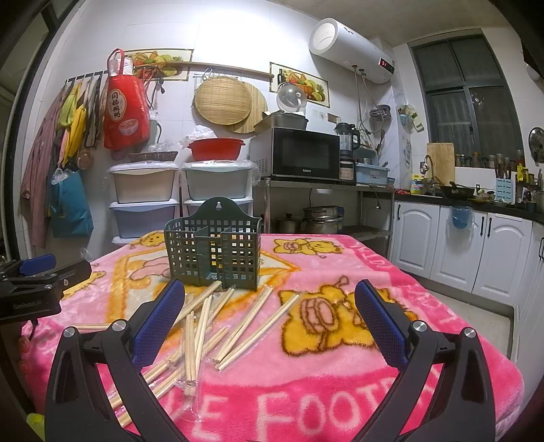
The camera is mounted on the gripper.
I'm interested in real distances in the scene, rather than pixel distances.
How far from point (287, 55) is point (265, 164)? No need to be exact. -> Straight line: 112 centimeters.
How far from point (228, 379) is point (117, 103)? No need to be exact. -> Straight line: 114 centimeters.
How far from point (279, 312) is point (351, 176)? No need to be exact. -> Straight line: 118 centimeters.
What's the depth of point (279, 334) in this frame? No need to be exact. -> Somewhere near 24 centimeters.
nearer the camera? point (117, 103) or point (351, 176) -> Closer: point (117, 103)
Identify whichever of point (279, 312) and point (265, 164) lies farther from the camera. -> I think point (265, 164).
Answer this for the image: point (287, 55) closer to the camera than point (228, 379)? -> no
